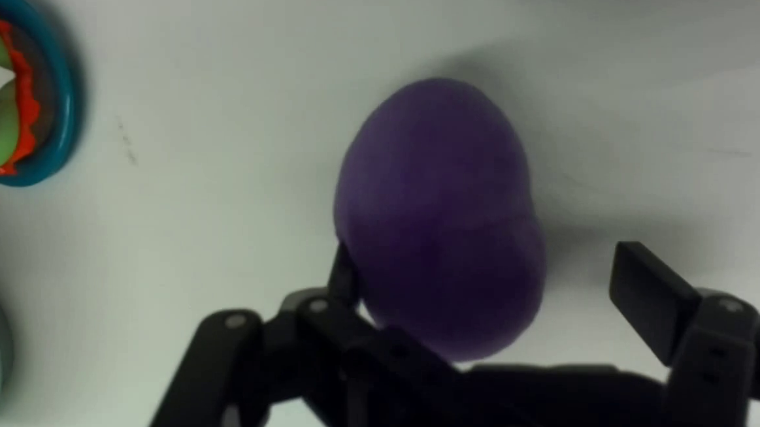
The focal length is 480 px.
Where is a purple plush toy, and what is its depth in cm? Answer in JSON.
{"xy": [437, 226], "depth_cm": 13.2}
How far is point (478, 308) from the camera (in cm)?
13.4
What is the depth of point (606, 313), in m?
0.172
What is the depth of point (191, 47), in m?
0.206
